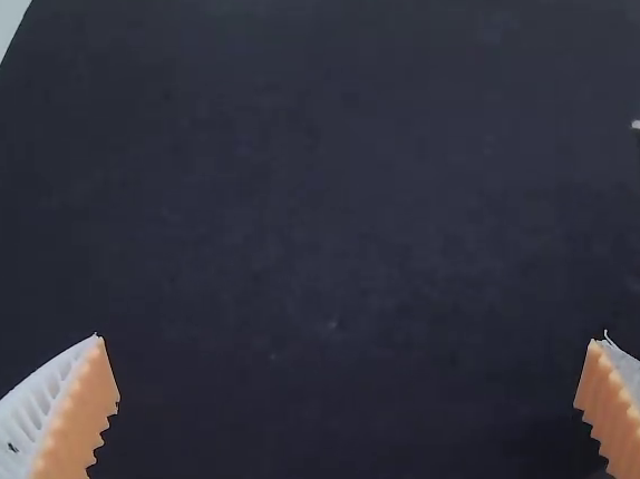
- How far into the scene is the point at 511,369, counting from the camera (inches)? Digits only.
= 12
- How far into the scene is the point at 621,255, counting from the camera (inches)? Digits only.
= 13
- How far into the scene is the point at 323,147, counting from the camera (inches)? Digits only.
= 16
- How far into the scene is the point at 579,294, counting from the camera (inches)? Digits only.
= 13
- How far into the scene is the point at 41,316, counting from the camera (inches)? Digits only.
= 13
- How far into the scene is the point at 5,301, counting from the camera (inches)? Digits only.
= 13
